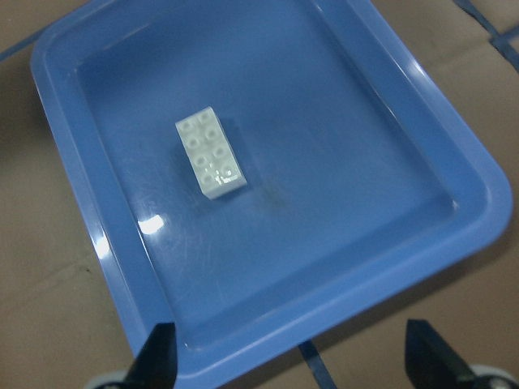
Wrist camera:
[request] fingertips—the blue tray at (x=374, y=190) distance, in inches? Roughly is fine.
[reply] About 6 in straight-line.
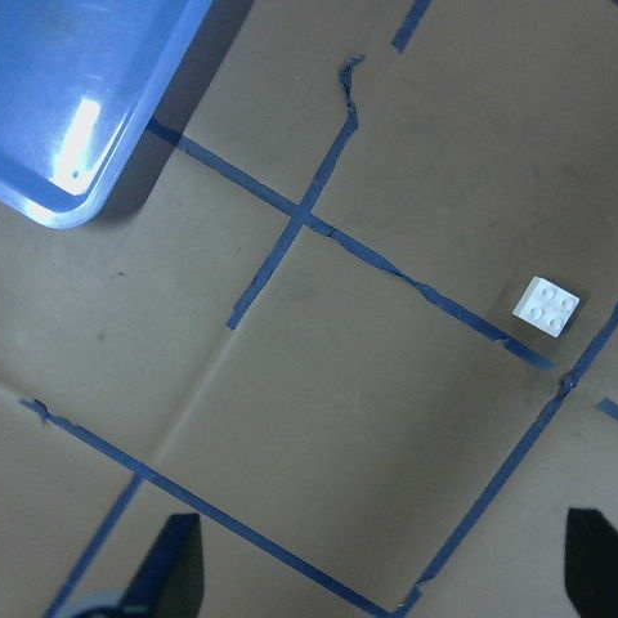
[request] fingertips—the blue tray at (x=43, y=90) distance, in inches? Roughly is fine.
[reply] About 17 in straight-line.
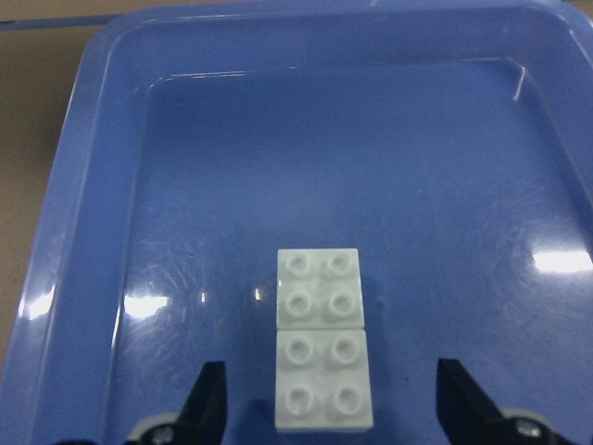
[request] fingertips—the blue tray at (x=414, y=133) distance, in inches? Roughly is fine.
[reply] About 5 in straight-line.
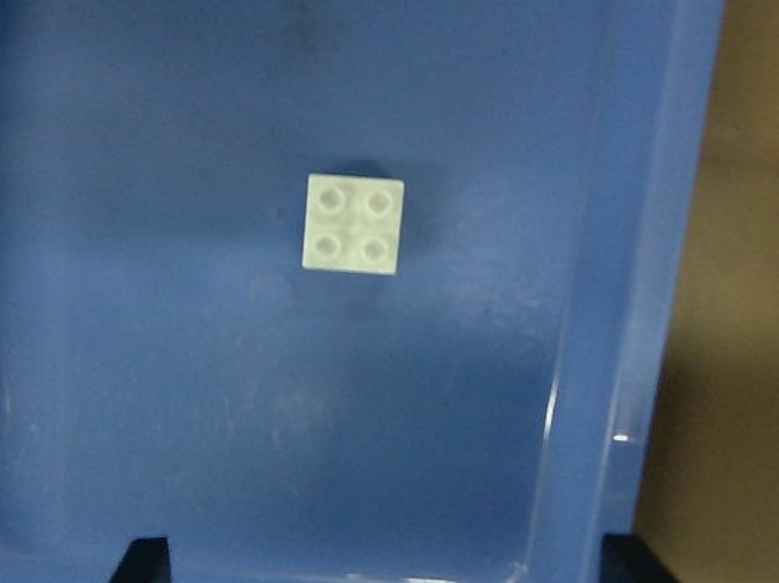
[request] fingertips—the blue tray at (x=387, y=463) distance, in inches? Roughly is fine.
[reply] About 5 in straight-line.
